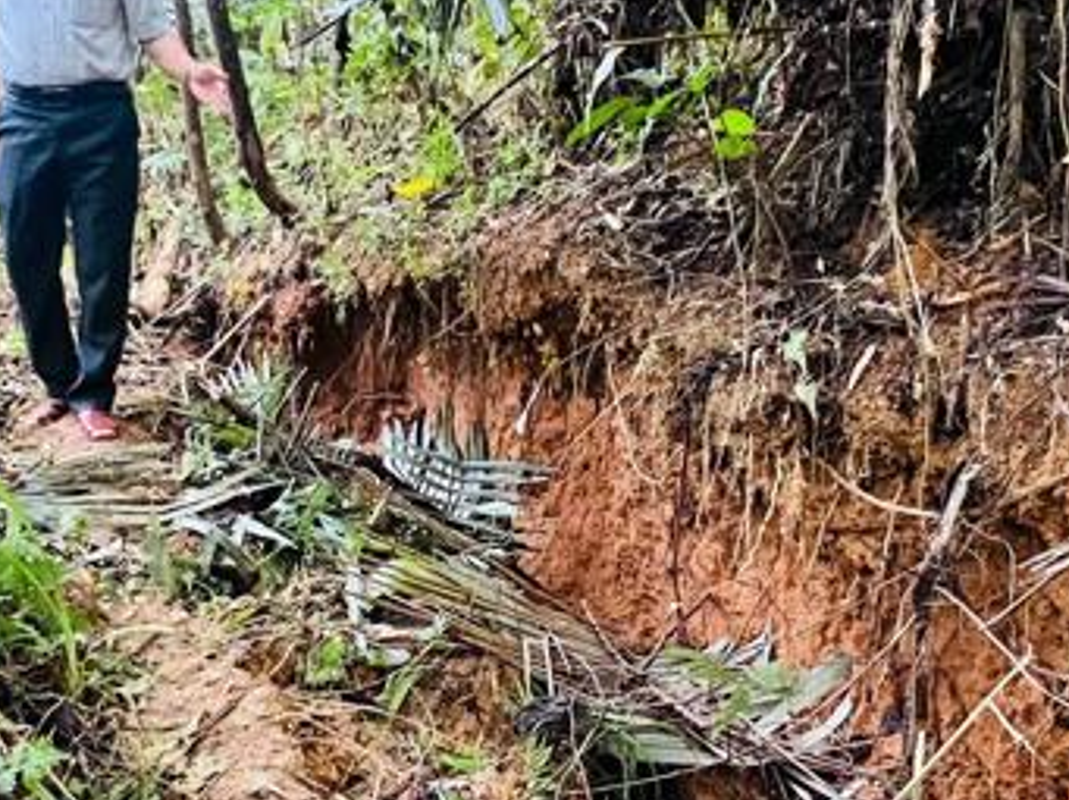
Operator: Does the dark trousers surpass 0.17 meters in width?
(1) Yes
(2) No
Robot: 1
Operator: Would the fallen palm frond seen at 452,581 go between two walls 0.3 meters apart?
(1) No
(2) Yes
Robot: 1
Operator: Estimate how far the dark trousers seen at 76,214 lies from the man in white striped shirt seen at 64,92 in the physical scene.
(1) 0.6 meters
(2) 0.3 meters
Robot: 2
